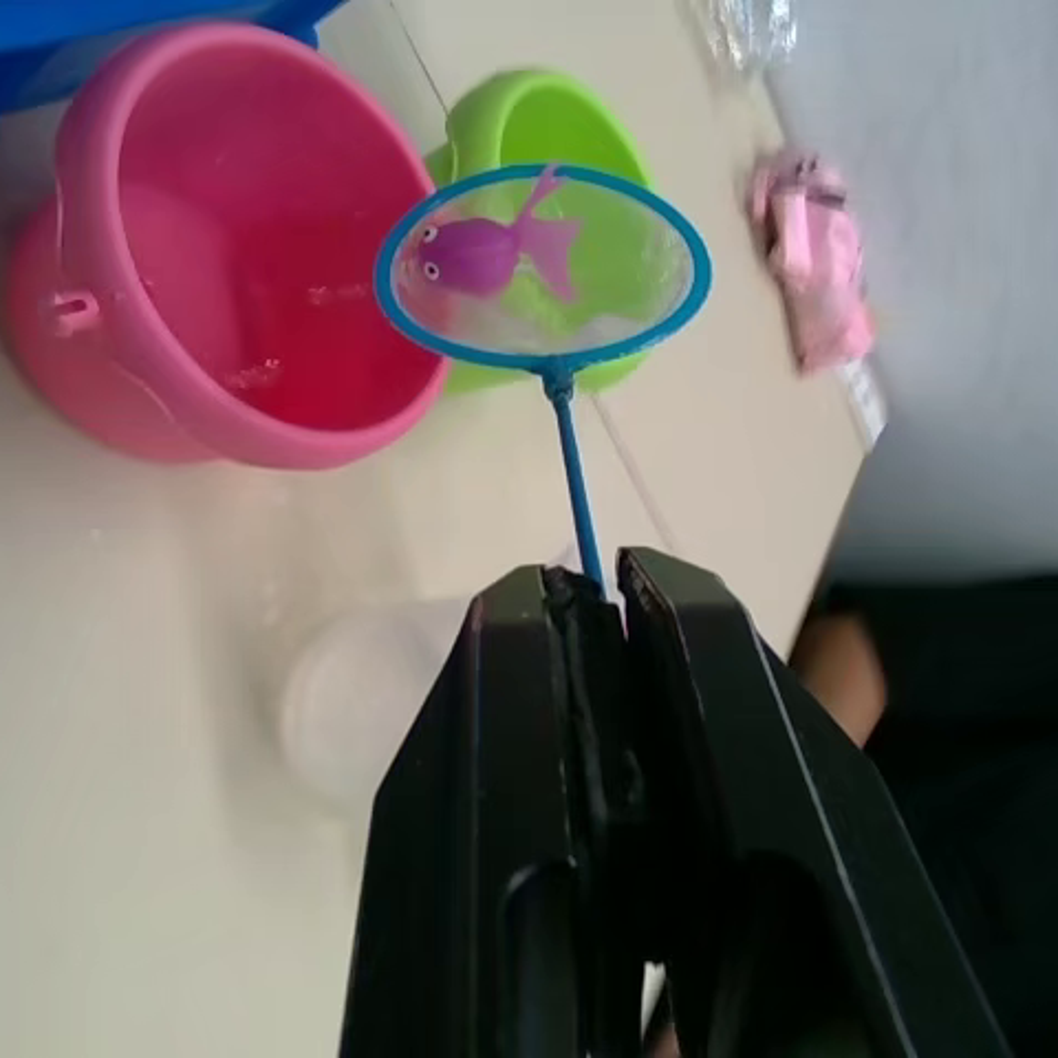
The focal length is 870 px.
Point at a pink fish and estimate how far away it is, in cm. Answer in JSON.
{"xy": [466, 254], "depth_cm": 21.3}
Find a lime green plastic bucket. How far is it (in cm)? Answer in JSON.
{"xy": [578, 137], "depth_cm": 34.6}
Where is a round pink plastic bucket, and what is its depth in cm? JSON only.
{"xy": [195, 210], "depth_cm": 27.4}
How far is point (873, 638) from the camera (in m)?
0.810
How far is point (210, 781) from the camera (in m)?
0.288
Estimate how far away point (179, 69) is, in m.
0.208
